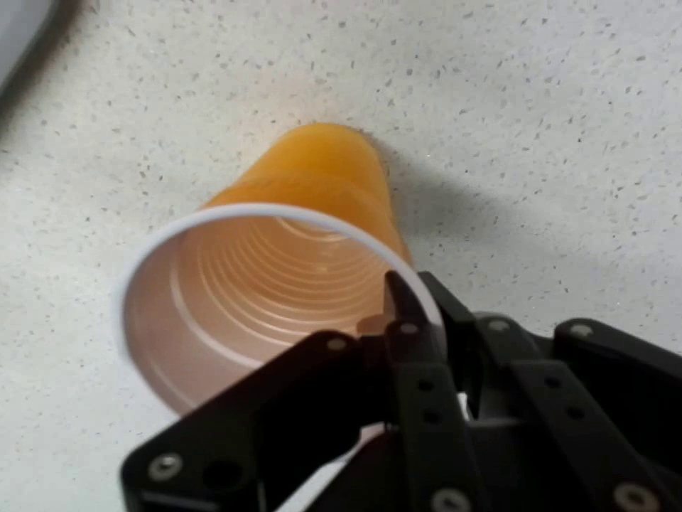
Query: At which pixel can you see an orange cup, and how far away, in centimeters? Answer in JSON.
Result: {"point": [327, 152], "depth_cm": 19.0}
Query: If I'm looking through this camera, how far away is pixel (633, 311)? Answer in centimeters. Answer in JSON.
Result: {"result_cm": 31.1}
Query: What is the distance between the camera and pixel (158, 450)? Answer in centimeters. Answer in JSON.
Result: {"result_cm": 8.7}
